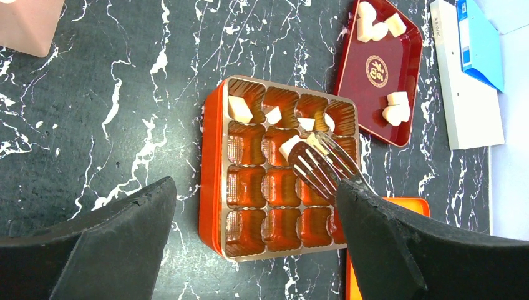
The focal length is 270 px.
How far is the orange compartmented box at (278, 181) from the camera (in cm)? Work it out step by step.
Actual span ≈ 17.9 cm
Opposite edges: (275, 257), (283, 85)
Span in the image = sqrt((283 - 275)^2 + (257 - 85)^2) = 172 px
Distance from the camera = focal length * actual span / span in the image = 270 * 17.9 / 172 = 28.1 cm
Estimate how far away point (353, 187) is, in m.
0.126
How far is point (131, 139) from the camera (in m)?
0.276
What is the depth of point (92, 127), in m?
0.261
